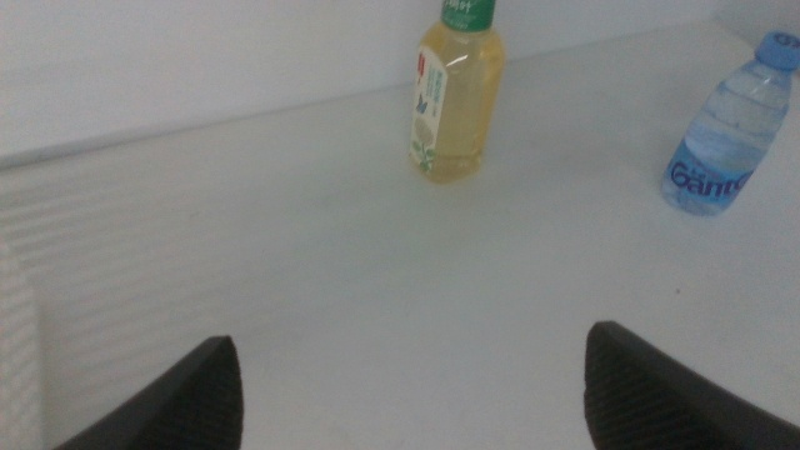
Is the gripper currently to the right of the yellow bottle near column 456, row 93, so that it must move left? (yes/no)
no

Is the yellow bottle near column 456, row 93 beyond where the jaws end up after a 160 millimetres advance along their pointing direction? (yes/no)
yes

